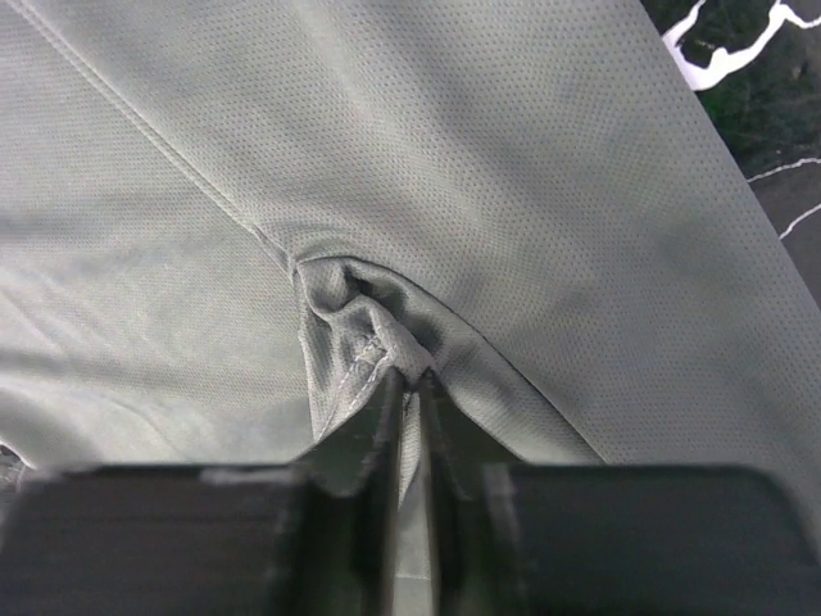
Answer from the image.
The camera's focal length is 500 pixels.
the grey cloth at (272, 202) side-to-side offset from the gripper axis (centimetres; positive means left)	4
the grey cloth along-axis offset from the jaw tips (centimetres)	4
